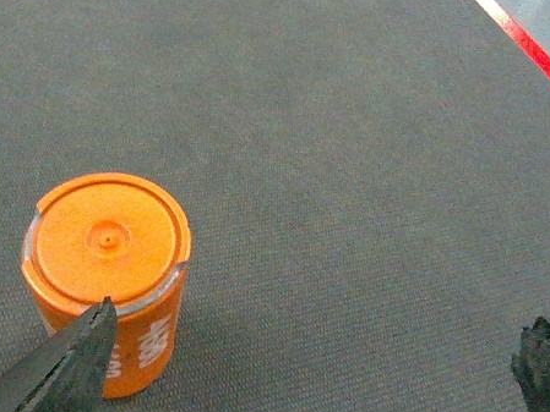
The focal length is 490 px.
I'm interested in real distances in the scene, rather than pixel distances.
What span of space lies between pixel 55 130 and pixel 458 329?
213 millimetres

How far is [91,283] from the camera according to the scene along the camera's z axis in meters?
0.117

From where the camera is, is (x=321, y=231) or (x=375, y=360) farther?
(x=321, y=231)

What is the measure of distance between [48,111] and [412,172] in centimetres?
19.8

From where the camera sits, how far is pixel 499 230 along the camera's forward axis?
0.264 m

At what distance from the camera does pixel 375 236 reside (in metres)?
0.241

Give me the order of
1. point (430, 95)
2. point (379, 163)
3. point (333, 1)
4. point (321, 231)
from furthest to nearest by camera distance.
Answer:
point (333, 1)
point (430, 95)
point (379, 163)
point (321, 231)

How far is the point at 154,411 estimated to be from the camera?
169mm

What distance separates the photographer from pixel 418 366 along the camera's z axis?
0.203m

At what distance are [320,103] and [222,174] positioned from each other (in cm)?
8.9

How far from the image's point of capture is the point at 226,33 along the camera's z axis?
320 millimetres

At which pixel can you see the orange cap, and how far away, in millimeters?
(108,279), 119 millimeters

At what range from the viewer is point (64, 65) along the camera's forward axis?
0.267 meters

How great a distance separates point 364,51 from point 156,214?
0.846 ft

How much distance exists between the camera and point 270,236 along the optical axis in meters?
0.227

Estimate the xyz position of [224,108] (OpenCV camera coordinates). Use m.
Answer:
(-0.029, -0.056, 0.274)

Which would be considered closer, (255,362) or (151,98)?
(255,362)

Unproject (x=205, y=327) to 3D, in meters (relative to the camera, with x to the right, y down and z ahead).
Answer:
(-0.028, 0.048, 0.192)
